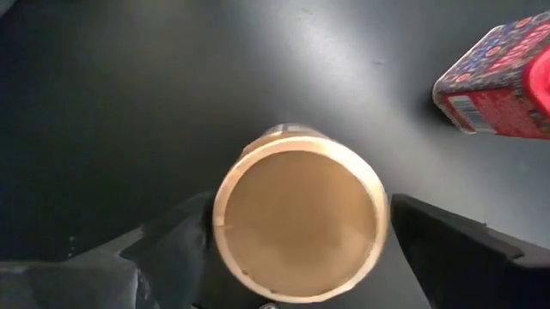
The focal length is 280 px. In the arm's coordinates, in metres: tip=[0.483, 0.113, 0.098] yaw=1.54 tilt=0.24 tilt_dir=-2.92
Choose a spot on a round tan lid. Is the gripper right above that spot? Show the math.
Round tan lid: pixel (299, 225)
Going straight down, the gripper lands at: (303, 203)
Error right in the picture ≈ -0.002 m
Error up in the picture ≈ -0.001 m
Picture right, in the arm's axes = (cos(yaw), sin(yaw)) = (cos(1.54), sin(1.54)) = (0.031, 1.000)
Picture up, in the arm's axes = (-sin(yaw), cos(yaw)) = (-1.000, 0.031)
Move = error right * picture right + error up * picture up = -0.002 * (0.031, 1.000) + (-0.001) * (-1.000, 0.031) = (0.001, -0.002) m
Target = tip + move = (0.483, 0.113) + (0.001, -0.002) = (0.484, 0.111) m
Length of the move = sqrt(0.001^2 + (-0.002)^2) = 0.002 m
Lined up (within 0.02 m)? 0.002 < 0.02, so yes
